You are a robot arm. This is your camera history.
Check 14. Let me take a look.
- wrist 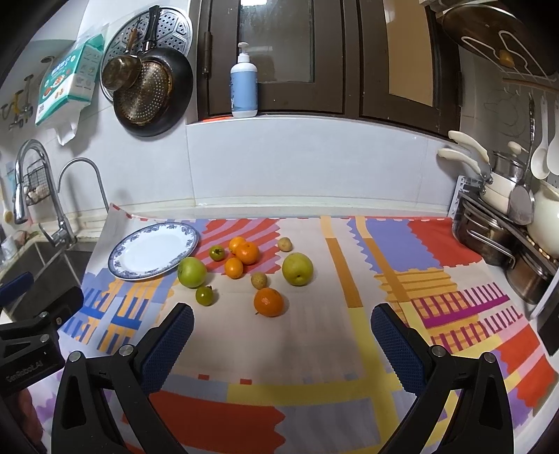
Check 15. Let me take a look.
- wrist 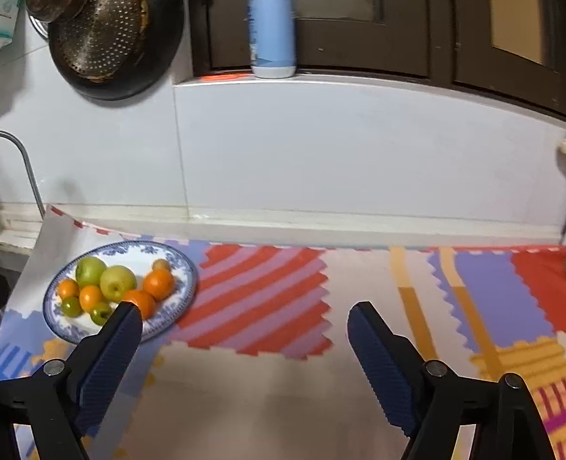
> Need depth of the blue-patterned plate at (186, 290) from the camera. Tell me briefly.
About 37.1 cm.
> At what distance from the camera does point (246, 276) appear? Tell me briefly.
Somewhere near 41.7 cm.
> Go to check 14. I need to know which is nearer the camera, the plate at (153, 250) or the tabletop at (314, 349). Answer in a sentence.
It looks like the tabletop is nearer.
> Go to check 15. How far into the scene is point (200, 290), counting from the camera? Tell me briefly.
Depth: 39.1 cm.
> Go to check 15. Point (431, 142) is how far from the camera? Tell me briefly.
Around 38.5 cm.
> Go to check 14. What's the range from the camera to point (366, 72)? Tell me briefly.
Roughly 39.0 cm.
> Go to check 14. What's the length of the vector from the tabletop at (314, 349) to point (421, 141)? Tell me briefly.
approx 53.0 cm
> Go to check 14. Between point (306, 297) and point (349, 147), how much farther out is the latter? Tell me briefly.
12.5 cm more distance.
